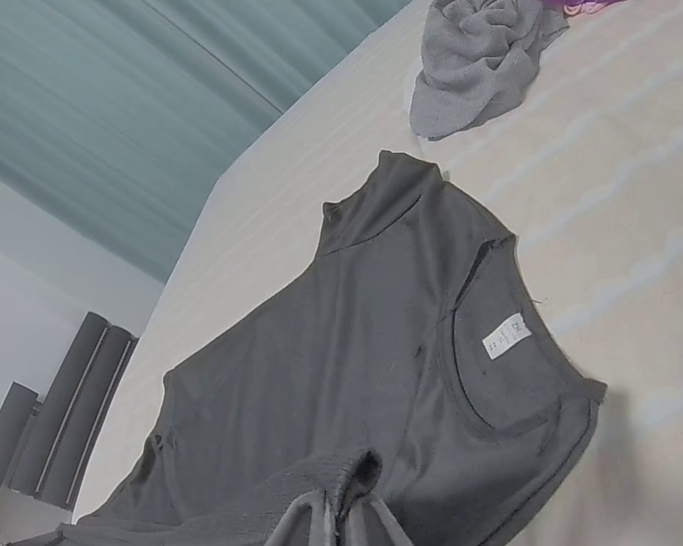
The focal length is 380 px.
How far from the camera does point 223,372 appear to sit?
1.648ft

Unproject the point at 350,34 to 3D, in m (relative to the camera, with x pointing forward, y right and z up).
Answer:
(1.455, 0.043, 0.995)

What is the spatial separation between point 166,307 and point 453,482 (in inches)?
39.24

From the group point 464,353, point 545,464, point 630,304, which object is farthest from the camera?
point 464,353

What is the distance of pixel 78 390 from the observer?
1.93m

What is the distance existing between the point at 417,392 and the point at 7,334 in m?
2.64

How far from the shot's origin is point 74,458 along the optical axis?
170.7 cm

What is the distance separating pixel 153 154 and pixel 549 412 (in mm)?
2233

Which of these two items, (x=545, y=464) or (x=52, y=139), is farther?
(x=52, y=139)

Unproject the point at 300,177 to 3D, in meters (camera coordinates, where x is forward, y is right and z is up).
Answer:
(0.755, -0.081, 0.193)

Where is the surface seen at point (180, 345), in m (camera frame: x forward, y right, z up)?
(0.726, -0.328, -0.144)

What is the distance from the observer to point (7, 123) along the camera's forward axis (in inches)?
69.00

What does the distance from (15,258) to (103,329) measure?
74.9 centimetres

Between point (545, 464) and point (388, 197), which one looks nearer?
point (545, 464)

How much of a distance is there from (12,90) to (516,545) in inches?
106.11

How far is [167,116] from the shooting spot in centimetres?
177.0

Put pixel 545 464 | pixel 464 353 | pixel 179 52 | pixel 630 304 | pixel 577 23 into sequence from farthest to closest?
1. pixel 179 52
2. pixel 577 23
3. pixel 464 353
4. pixel 630 304
5. pixel 545 464

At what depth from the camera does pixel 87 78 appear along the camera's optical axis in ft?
5.27

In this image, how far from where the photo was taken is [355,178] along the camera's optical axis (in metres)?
0.56

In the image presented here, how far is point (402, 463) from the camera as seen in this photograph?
22.8 cm

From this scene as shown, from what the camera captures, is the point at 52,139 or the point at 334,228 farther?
the point at 52,139

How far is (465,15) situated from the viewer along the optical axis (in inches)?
14.85

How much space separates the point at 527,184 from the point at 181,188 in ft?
7.04
